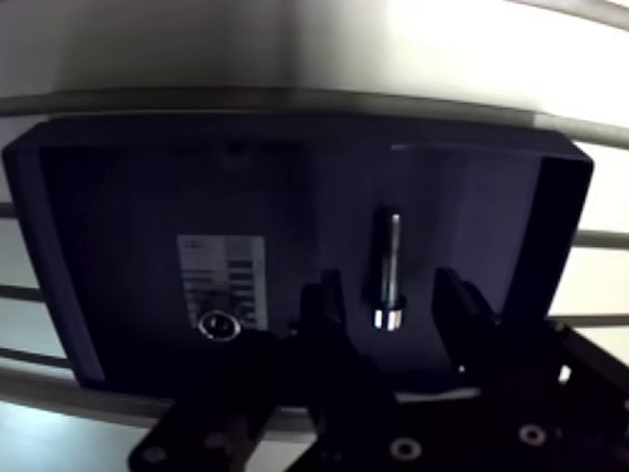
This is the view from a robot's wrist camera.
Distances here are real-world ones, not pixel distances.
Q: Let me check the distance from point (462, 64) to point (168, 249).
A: Approximately 13.6 centimetres
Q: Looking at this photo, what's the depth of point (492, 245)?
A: Approximately 19.1 centimetres
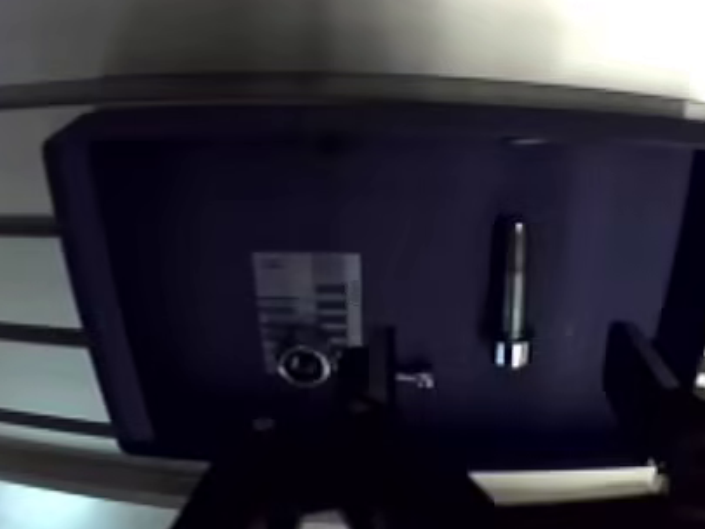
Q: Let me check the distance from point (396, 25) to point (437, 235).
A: Approximately 6.8 centimetres
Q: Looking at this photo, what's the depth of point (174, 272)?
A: Approximately 22.7 centimetres
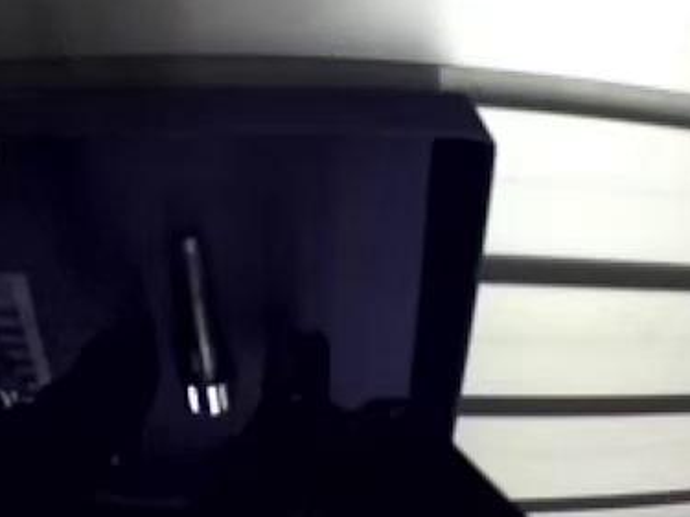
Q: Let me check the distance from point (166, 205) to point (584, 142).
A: Approximately 10.5 centimetres
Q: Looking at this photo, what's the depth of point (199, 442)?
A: Approximately 21.1 centimetres
